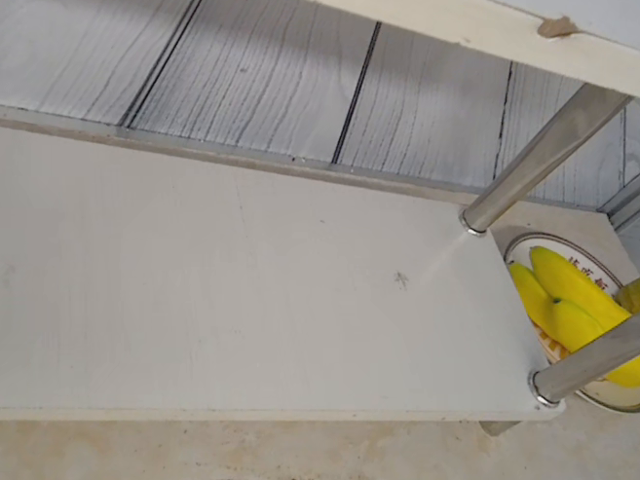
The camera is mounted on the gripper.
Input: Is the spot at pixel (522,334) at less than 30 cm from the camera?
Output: no
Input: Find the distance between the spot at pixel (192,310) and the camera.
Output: Estimated at 42.8 cm.
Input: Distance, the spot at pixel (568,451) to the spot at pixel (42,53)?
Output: Approximately 56.1 cm.
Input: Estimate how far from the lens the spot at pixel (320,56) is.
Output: Its depth is about 60.6 cm.
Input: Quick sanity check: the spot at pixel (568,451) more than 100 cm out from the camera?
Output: no
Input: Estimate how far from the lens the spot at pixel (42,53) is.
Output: Approximately 50.0 cm.
